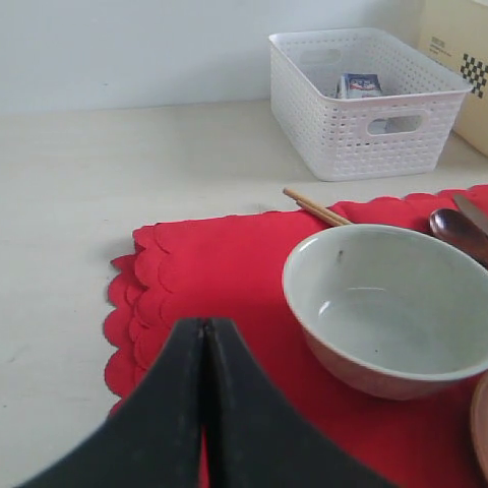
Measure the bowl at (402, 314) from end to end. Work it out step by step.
True size: about 12.2 cm
Endpoints: (306, 340), (484, 268)
Size in pixels = sqrt((484 - 306)^2 + (340 - 268)^2) = 192 px
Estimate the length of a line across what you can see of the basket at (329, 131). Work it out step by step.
True size: about 21.7 cm
Endpoints: (272, 109), (464, 97)
Size in pixels = sqrt((464 - 272)^2 + (109 - 97)^2) = 192 px
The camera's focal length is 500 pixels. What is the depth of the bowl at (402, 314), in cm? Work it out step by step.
Distance from the camera = focal length * true size / size in pixels = 500 * 12.2 / 192 = 31.8 cm
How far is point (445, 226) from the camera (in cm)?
41.5
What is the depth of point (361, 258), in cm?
35.3
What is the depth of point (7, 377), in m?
0.32
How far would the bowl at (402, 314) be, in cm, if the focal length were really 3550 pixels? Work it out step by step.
Distance from the camera = focal length * true size / size in pixels = 3550 * 12.2 / 192 = 225.6 cm
